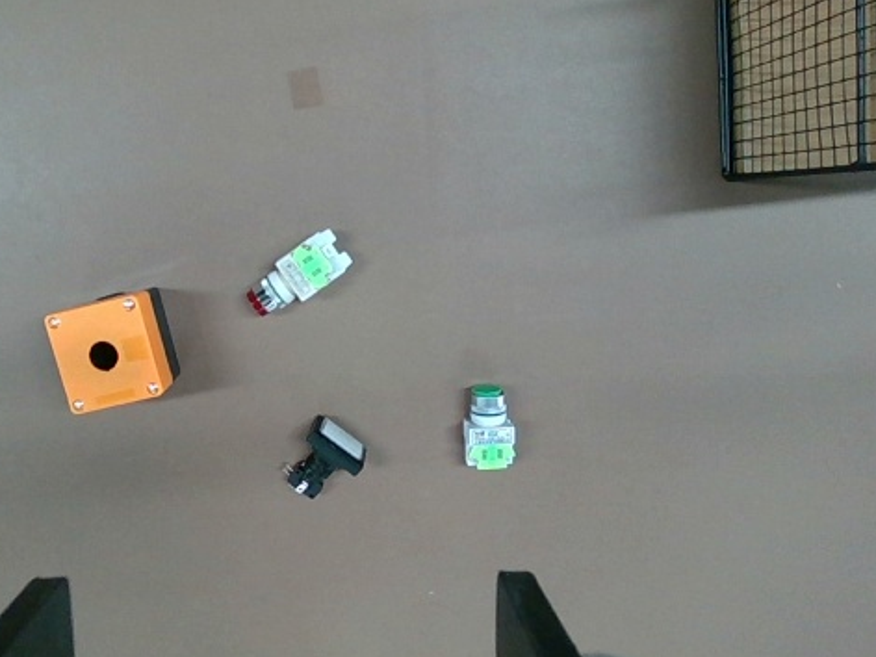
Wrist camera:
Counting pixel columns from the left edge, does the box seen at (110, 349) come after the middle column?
no
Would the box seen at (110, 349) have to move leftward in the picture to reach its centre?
no
